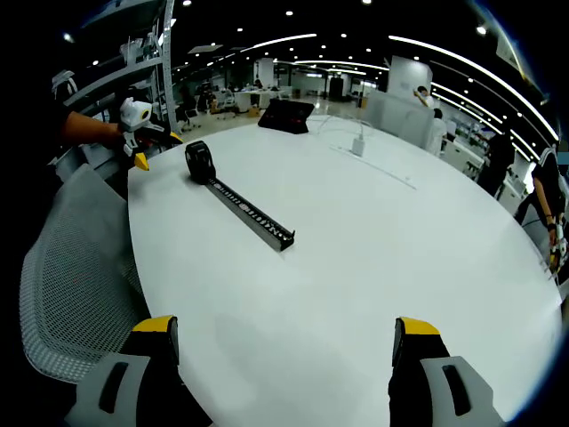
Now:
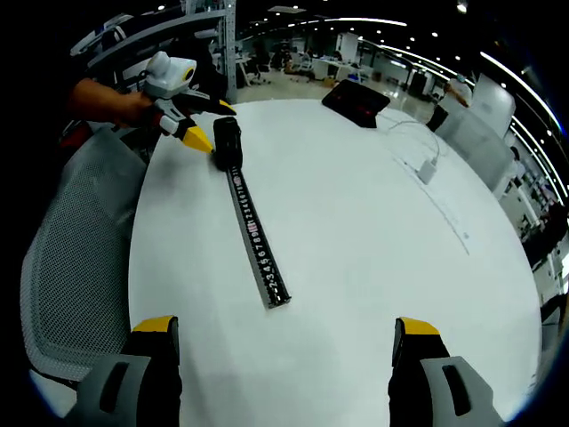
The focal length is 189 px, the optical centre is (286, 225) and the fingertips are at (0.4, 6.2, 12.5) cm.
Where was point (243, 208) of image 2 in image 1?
[234, 201]
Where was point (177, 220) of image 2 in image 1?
[175, 222]
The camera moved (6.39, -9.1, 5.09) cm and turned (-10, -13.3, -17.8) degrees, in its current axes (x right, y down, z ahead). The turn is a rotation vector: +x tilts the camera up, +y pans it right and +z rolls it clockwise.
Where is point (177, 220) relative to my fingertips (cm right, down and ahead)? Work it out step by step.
Same point in image 1: (175, 222)
Lens distortion: large, but it mostly cancels out here
With the camera's turn undone = (175, 222) rotated by (10, 13.3, 17.8) degrees = (235, 166)
Shift in x = 235 - 177 = 58 px
Pixels from centre = 235 - 286 = -51 px
Depth = (focal length * move right - pixels from centre * move ahead) / shift = (189 * 6.39 - (-51) * 5.09) / 58 = (1207.71 - (-259.59)) / 58 = 1467.3 / 58 = 25.3 cm
Right of the camera: about -16.6 cm
Down from the camera: about -0.9 cm
From the fingertips = (right, down, depth) - fingertips = (-16.6, -0.9, 25.3) - (0.4, 6.2, 12.5) = (-17.0, -7.1, 12.8) cm
Would closing now pinch that exact spot? no
